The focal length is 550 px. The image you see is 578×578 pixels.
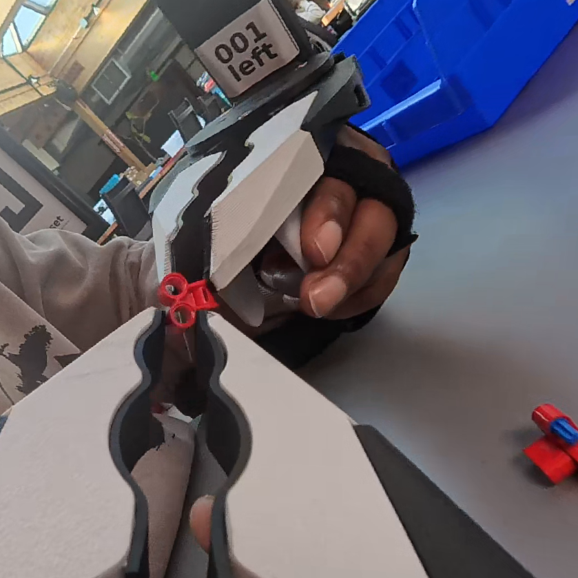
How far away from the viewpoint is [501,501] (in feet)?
0.598

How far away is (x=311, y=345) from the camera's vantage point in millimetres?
353

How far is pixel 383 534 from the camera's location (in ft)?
0.245

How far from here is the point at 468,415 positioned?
8.79 inches

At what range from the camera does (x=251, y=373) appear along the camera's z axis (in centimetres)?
10.7

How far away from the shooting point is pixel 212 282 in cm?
15.1

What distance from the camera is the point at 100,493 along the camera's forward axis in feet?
0.240
